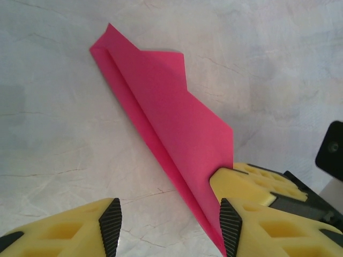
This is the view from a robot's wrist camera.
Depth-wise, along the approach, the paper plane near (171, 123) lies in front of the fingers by 0.066m.
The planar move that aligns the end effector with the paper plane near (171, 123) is 0.002m to the right and 0.012m up.
